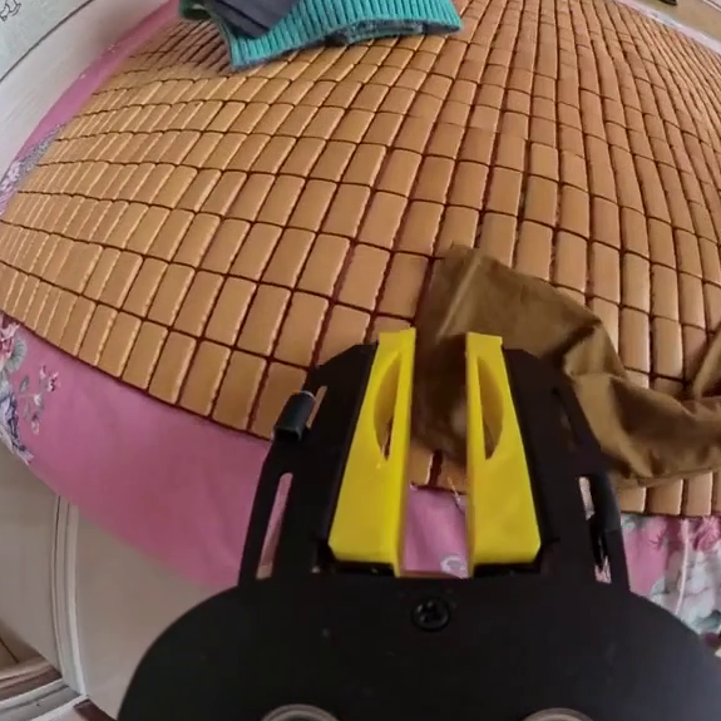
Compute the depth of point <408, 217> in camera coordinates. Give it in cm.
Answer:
20.3 centimetres, roughly.
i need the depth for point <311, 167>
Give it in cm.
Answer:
Point <311, 167> sits about 22.9 centimetres away.
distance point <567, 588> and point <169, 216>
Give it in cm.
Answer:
Straight line: 29.2 centimetres.
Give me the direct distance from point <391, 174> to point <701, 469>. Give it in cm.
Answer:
It comes to 26.6 centimetres.
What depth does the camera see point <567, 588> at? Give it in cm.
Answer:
4.5 centimetres.
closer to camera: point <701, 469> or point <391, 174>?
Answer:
Point <701, 469> is closest.
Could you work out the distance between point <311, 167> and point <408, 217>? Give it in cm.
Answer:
Looks like 8.5 centimetres.
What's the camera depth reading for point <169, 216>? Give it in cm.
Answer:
Around 23.2 centimetres.
